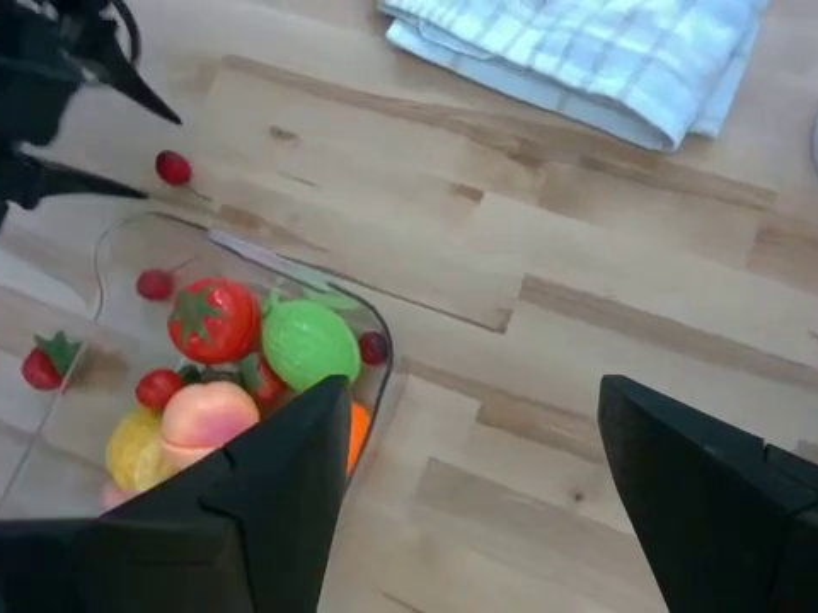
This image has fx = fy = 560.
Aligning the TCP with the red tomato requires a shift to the left.
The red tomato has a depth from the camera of 12.8 in.
